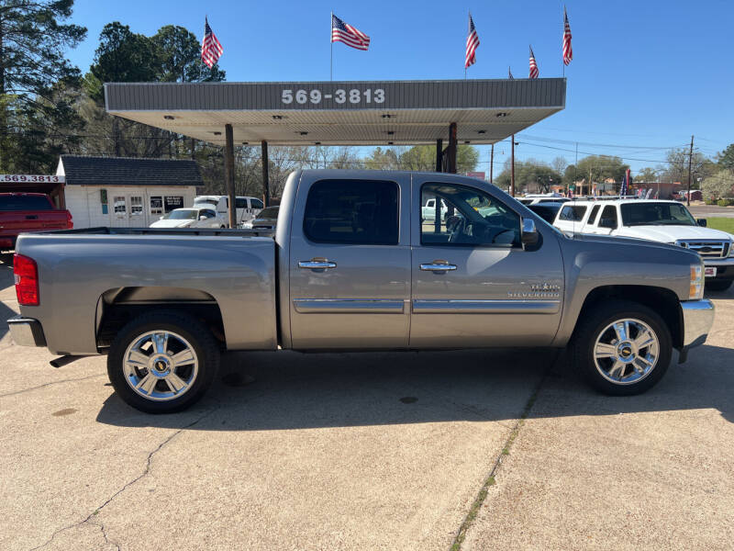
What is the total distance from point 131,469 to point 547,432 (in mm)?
2904

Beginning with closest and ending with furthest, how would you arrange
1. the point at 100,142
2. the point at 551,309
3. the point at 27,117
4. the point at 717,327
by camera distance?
the point at 551,309 → the point at 717,327 → the point at 27,117 → the point at 100,142

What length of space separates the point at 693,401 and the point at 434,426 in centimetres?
234

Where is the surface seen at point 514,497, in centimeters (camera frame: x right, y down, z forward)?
(86, 129, 303)

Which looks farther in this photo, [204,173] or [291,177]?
[204,173]

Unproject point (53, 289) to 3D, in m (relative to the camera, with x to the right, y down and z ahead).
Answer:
(-2.42, 0.11, 4.00)

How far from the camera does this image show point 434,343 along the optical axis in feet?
14.4

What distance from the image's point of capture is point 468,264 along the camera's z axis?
423 centimetres

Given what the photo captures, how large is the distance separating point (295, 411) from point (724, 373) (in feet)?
14.0

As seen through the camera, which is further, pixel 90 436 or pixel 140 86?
pixel 140 86

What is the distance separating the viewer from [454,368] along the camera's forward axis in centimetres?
537

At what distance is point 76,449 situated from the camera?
3.64m

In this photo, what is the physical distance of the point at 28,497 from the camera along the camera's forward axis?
3049 millimetres

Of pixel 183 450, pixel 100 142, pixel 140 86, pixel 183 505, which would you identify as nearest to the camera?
pixel 183 505

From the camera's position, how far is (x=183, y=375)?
426cm

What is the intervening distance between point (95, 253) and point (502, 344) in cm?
339

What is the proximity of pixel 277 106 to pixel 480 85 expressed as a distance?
621 cm

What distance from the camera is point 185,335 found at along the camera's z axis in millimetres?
4109

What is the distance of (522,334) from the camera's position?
4430 millimetres

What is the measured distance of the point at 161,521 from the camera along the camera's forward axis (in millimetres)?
2824

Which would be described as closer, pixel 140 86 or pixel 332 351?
pixel 332 351

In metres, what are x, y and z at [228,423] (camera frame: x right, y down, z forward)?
(-1.08, 1.16, 4.05)

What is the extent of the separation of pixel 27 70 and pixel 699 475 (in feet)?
143
